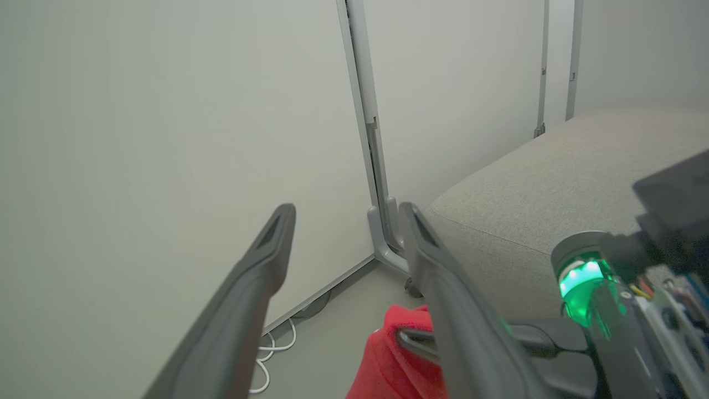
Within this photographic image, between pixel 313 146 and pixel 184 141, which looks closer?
pixel 184 141

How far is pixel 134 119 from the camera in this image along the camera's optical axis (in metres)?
0.448

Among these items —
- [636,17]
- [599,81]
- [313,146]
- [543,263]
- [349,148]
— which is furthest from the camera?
[599,81]

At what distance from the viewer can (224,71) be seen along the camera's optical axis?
0.515 metres

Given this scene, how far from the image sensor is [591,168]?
0.516 meters

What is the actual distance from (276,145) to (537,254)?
0.534 m

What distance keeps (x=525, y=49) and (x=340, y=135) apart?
1.017 meters

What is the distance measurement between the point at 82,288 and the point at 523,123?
163.3 centimetres

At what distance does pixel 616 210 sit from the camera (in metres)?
0.397

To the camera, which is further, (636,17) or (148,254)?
(636,17)

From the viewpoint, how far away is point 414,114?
0.848m

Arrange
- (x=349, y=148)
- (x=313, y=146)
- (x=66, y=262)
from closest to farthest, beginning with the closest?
(x=66, y=262)
(x=313, y=146)
(x=349, y=148)

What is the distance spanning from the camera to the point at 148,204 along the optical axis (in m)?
0.487

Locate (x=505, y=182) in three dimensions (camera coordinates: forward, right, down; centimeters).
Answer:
(56.0, 31.2, -2.1)

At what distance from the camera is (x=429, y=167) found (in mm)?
955

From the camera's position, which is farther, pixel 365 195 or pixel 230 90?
pixel 365 195

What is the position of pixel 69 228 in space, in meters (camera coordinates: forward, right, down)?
(0.425, -0.475, 0.060)

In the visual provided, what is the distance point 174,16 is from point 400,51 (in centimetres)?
54.3

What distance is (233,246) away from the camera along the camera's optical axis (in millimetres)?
599

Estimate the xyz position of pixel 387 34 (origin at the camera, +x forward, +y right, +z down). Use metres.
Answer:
(0.718, 0.086, -0.424)

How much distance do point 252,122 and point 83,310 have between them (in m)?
0.464

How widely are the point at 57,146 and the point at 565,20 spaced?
1764 millimetres

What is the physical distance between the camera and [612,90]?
114.5 centimetres
